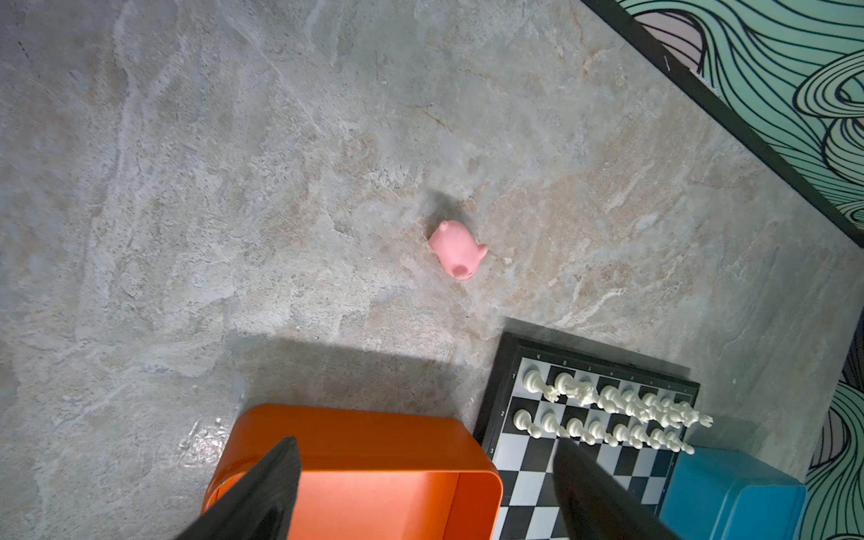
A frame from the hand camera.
The board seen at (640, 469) - right of the hand or not? Yes.
Is the board beyond where the jaws end up after a 7 cm advance along their pointing direction? Yes.
Next target the orange tray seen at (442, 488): what gripper-frame move gets the fingertips there (cm)? Round it. 2 right, 19 down and 10 forward
Is the robot's tool lined up with the pink pig toy, allowing 4 cm of error? Yes.
how much further forward from the fingertips to the white pawn seen at (523, 422)
(Unit: cm) Round it. Just the number. 12
For alignment with the white pawn seen at (523, 422), what lateral step should the arm take (cm)? Round it. 9 right
What advance is still needed to bring the fingertips level with the pink pig toy (cm)? Round it. Just the number. 14
